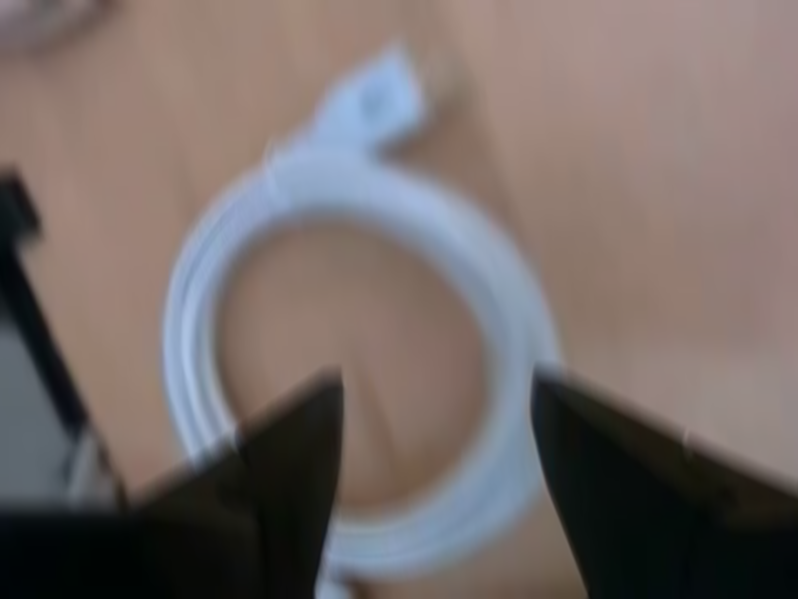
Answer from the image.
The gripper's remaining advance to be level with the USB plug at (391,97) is 0.059 meters.
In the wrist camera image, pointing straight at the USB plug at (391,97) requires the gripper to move up.
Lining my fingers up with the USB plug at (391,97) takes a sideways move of 0.009 meters left.
